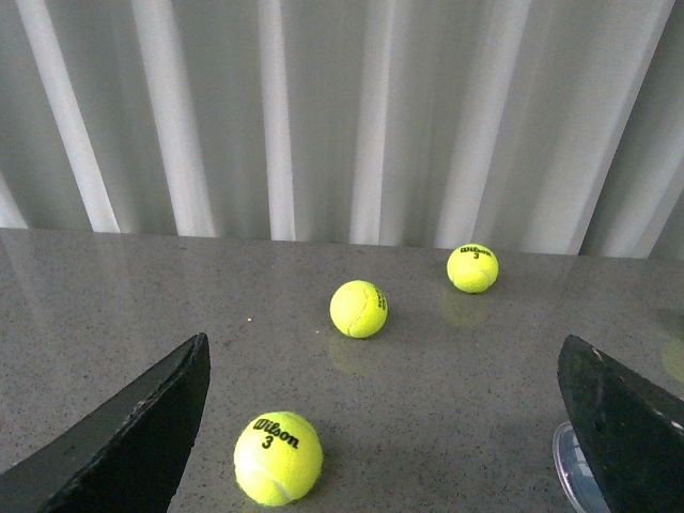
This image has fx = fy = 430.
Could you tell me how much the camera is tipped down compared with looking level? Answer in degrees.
30 deg
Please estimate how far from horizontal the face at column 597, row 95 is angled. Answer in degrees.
86 deg
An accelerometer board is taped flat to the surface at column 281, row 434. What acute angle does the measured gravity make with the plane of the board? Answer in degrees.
80 deg
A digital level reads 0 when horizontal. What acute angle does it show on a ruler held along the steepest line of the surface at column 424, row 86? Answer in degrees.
86 deg
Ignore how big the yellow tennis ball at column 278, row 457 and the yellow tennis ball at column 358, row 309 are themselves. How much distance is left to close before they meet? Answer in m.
0.159 m
